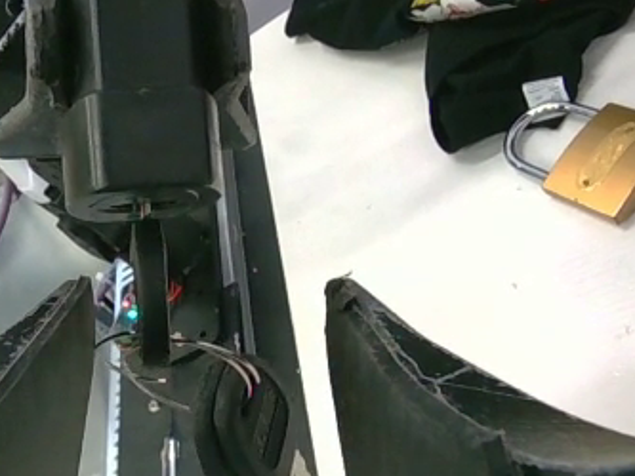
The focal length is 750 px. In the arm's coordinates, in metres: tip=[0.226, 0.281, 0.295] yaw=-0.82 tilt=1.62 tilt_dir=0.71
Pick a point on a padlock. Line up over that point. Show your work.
Padlock: at (624, 153)
Where the gripper would land: (209, 291)
Error right in the image ~ 0.092 m
Error up in the image ~ 0.215 m
Image right, in the arm's axes = (cos(yaw), sin(yaw)) = (cos(-0.82), sin(-0.82)) = (0.682, -0.731)
Image up, in the arm's axes = (-sin(yaw), cos(yaw)) = (0.731, 0.682)
Move = error right * image right + error up * image up = 0.092 * (0.682, -0.731) + 0.215 * (0.731, 0.682) = (0.220, 0.079) m
Target = tip + move = (0.226, 0.281) + (0.220, 0.079) = (0.446, 0.360) m
Length of the move = sqrt(0.220**2 + 0.079**2) = 0.234 m
Lined up already (within 0.02 m)? 0.234 >= 0.02, so no
